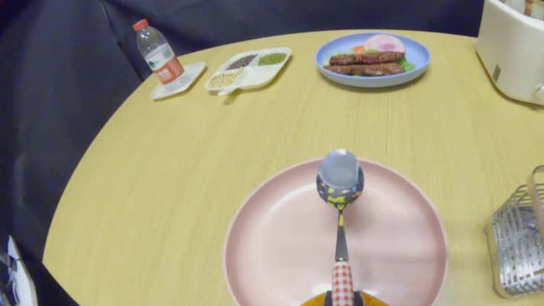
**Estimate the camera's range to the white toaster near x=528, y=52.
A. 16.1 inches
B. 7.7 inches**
B

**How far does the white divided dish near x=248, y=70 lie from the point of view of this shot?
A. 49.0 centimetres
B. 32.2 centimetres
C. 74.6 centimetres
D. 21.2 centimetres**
A

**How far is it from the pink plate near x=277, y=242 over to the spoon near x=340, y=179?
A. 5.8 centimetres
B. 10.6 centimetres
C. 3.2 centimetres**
B

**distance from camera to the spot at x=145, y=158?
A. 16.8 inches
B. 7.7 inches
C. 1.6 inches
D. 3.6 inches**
A

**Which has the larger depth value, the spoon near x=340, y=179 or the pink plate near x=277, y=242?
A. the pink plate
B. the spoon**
A

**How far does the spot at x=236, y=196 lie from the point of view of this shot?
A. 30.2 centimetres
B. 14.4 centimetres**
A

